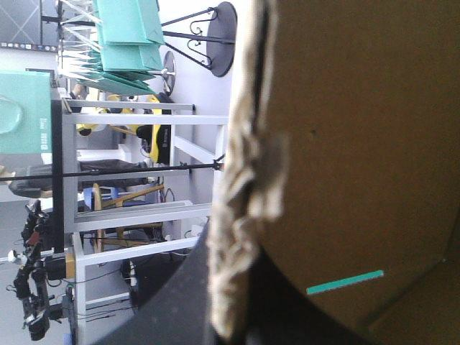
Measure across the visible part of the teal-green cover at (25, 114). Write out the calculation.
Real size ~ 42.7 cm
Edges: (25, 71), (25, 152)
Apparent size = 152 - 71 = 81 px
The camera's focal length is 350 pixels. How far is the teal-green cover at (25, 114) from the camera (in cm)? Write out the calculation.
Distance from the camera = focal length * real size / apparent size = 350 * 42.7 / 81 = 184.5 cm
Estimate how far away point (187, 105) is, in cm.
300.7
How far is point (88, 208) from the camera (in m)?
3.48
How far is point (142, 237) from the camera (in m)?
3.46
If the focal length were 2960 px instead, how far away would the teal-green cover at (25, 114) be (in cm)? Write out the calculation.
Distance from the camera = focal length * real size / apparent size = 2960 * 42.7 / 81 = 1560.4 cm
